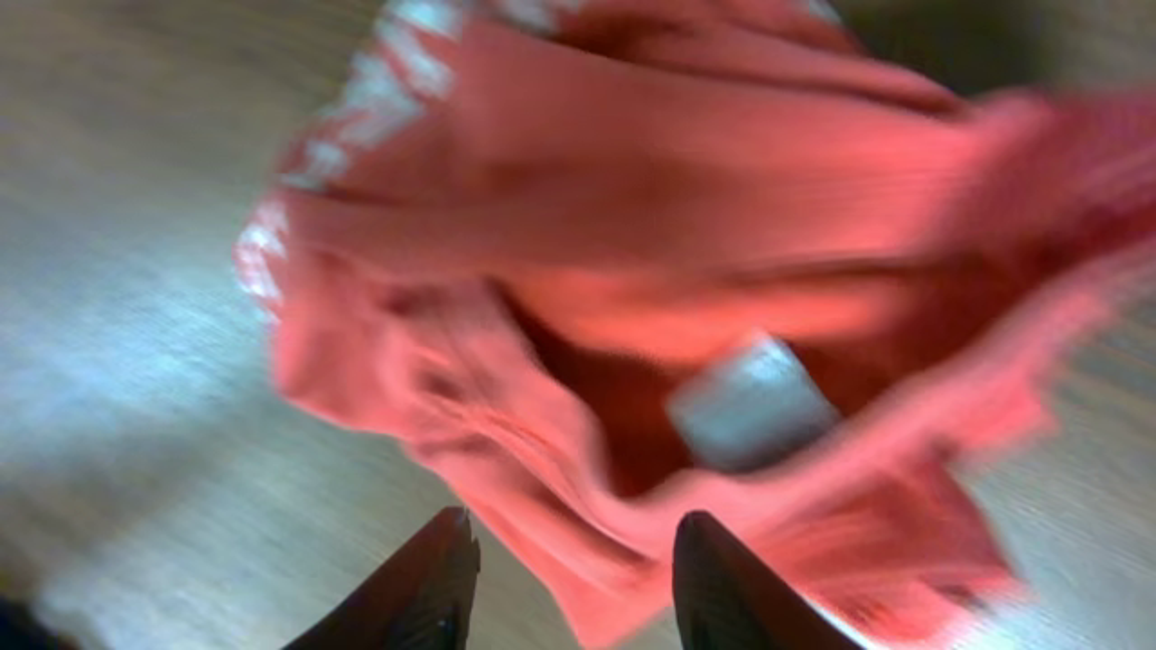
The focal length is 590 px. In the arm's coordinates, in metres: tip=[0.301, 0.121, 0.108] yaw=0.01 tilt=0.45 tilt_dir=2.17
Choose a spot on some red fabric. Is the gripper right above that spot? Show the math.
Red fabric: pixel (640, 177)
Spot straight below the gripper: (633, 444)
Error right in the picture ≈ 0.002 m
Error up in the picture ≈ 0.067 m
Picture right, in the arm's axes = (cos(yaw), sin(yaw)) = (cos(0.01), sin(0.01)) = (1.000, 0.010)
Picture up, in the arm's axes = (-sin(yaw), cos(yaw)) = (-0.010, 1.000)
Move = error right * picture right + error up * picture up = 0.002 * (1.000, 0.010) + 0.067 * (-0.010, 1.000) = (0.001, 0.067) m
New position = tip + move = (0.301, 0.121) + (0.001, 0.067) = (0.302, 0.188) m
Length of the move = sqrt(0.001^2 + 0.067^2) = 0.067 m
Lined up (within 0.02 m)? 0.067 >= 0.02, so no
